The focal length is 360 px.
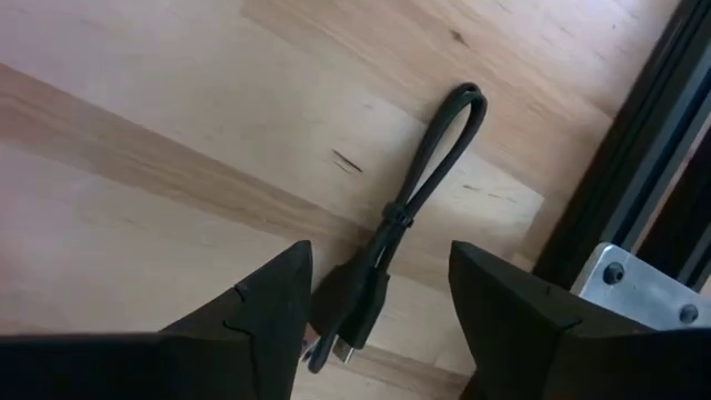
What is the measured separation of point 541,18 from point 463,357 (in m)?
0.147

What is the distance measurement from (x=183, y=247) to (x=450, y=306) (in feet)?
0.361

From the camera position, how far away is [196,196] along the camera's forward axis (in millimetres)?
122

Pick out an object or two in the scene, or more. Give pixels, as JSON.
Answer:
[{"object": "black cable", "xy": [392, 230]}]

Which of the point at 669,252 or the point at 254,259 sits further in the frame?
the point at 669,252

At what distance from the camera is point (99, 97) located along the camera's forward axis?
0.358 feet

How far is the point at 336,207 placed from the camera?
5.35 inches

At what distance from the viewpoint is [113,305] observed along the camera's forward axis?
122 millimetres

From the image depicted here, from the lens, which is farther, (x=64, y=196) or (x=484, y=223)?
(x=484, y=223)

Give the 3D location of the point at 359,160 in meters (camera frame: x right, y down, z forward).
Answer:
(0.003, -0.014, 0.134)

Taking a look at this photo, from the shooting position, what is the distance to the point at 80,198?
0.113 m

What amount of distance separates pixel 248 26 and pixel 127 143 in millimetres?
54

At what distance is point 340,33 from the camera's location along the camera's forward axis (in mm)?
124

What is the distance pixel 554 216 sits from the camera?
6.30 inches

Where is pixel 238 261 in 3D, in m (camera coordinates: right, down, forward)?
(-0.041, 0.023, 0.131)

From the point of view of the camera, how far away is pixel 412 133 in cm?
13.7

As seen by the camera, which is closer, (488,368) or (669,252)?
(488,368)
